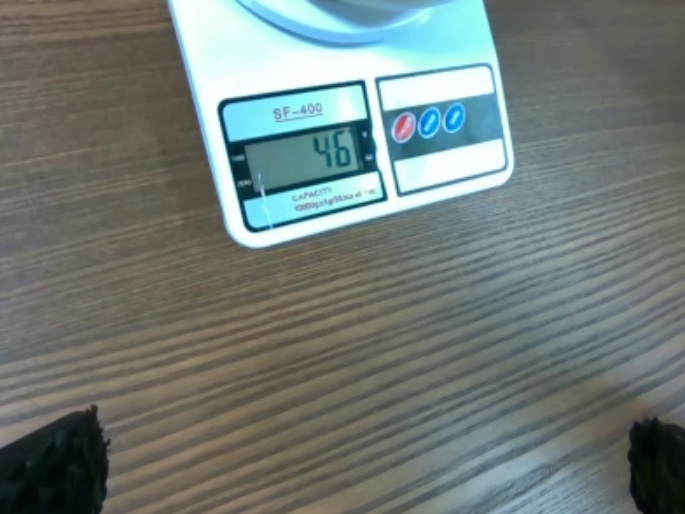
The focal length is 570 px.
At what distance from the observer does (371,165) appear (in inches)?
10.17

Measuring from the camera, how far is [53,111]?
0.753ft

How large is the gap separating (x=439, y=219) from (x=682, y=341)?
19.2cm

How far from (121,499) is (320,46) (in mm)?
203

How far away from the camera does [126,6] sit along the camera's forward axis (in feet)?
0.792

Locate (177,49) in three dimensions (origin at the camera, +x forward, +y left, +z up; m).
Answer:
(0.247, 0.071, 0.089)

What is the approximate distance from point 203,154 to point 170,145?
14 mm

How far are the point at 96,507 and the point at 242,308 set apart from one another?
0.506 ft

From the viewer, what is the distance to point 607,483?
31.9cm

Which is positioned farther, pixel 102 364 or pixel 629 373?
pixel 629 373

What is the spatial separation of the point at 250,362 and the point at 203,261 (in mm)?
48

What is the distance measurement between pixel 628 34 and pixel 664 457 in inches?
13.25

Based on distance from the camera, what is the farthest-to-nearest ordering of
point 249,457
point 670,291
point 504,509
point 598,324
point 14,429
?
point 670,291
point 598,324
point 504,509
point 249,457
point 14,429

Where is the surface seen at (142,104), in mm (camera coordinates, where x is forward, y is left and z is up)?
(241, 83, 64)

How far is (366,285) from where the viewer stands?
10.72 inches

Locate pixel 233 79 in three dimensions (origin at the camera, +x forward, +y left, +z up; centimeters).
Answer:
(23.3, 4.4, 7.2)

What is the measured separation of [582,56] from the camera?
329 mm

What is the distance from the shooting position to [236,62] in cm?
23.3

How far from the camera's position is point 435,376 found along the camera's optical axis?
283 mm

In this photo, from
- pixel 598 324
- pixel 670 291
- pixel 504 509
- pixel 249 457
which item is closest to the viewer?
pixel 249 457

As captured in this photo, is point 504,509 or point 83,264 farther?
point 504,509

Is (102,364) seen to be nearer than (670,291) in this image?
Yes

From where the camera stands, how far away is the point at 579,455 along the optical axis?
0.313 metres
